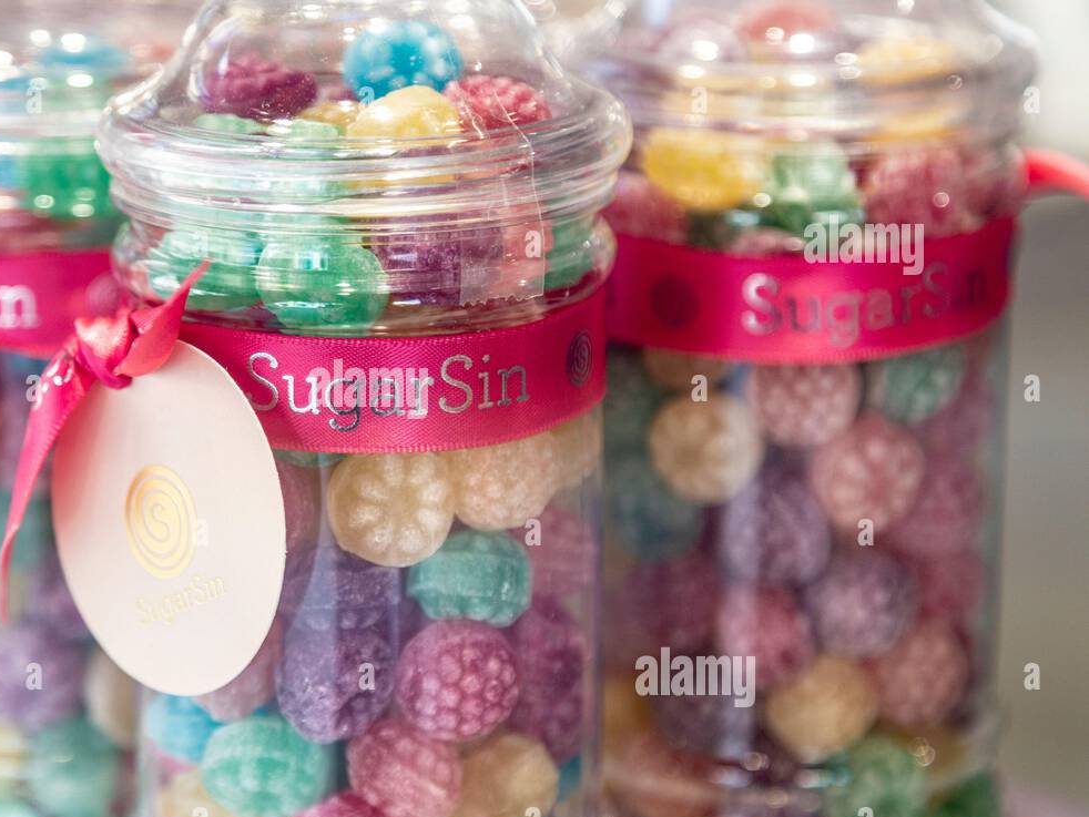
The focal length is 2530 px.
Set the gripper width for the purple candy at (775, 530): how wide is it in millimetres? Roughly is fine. 18
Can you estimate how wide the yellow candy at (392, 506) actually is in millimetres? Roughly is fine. 18
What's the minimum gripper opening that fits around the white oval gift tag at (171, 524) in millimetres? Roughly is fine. 33
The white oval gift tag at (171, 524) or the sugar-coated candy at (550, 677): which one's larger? white oval gift tag
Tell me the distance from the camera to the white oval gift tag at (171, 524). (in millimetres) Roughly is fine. 374
